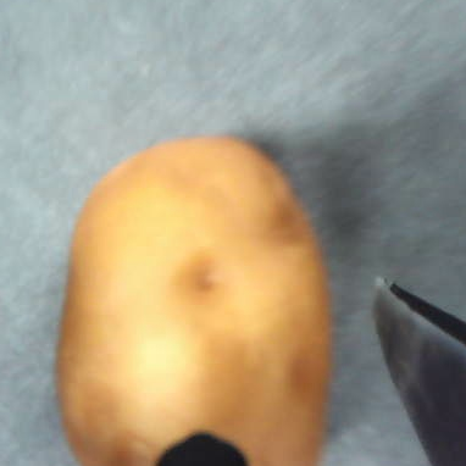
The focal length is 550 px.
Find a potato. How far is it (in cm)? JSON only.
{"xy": [194, 322], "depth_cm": 10.7}
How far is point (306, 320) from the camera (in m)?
0.111
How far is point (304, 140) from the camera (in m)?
0.165
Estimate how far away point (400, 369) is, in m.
0.121
